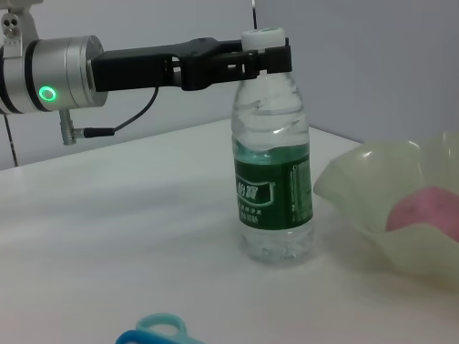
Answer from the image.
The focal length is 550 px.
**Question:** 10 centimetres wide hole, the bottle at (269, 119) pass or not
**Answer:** Yep.

